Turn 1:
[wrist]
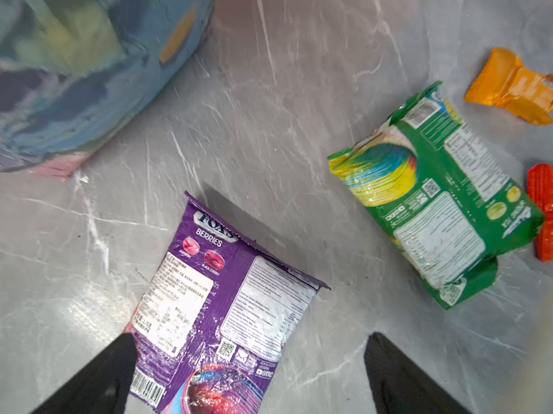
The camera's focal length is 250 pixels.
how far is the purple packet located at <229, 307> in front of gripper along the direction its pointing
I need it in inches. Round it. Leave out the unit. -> 3
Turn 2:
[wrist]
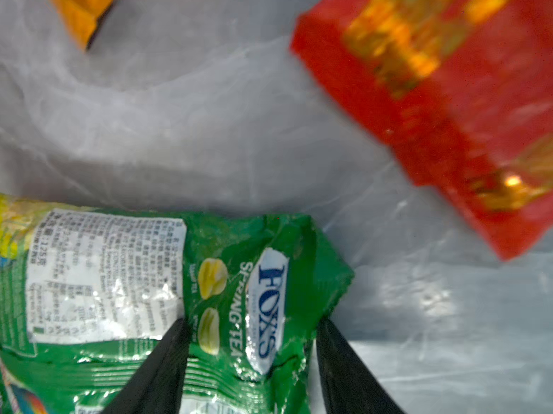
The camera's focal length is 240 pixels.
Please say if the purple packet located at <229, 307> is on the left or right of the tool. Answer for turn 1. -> left
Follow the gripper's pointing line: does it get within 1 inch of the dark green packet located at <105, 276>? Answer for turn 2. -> No
